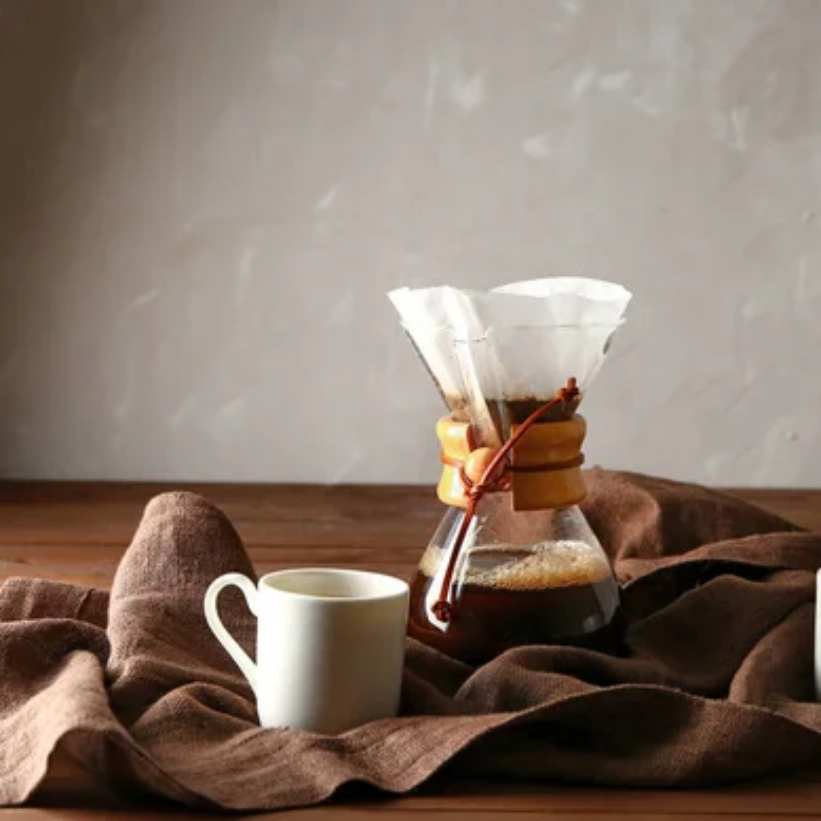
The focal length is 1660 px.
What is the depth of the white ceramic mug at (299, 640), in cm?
92.2
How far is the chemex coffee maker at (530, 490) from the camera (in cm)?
102.3
